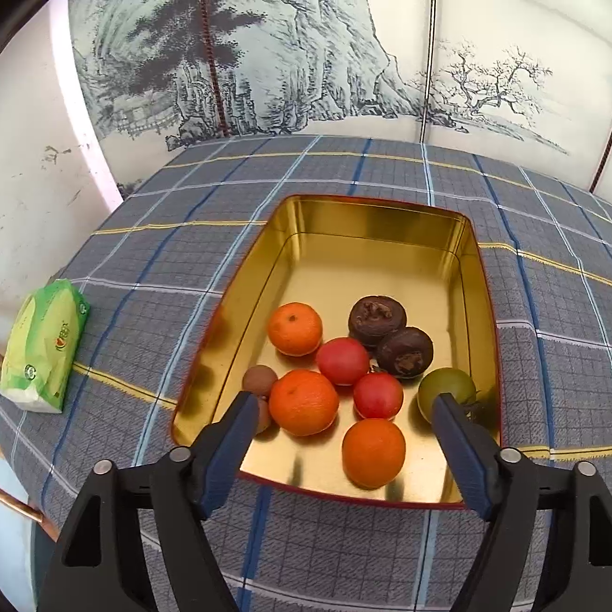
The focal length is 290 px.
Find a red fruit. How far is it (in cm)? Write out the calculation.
Position in the image: (341, 358)
Edges: (327, 342), (358, 379)
Size in pixels = √((358 - 327)² + (379 - 342)²) = 48 px
True size ≈ 3.0 cm
Distance = focal length · true size / size in pixels = 290 · 3.0 / 48 = 18.1 cm
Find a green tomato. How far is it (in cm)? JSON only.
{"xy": [454, 381], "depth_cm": 16.2}
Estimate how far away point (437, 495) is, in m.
0.15
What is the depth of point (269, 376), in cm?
17.8
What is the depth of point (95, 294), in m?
0.25
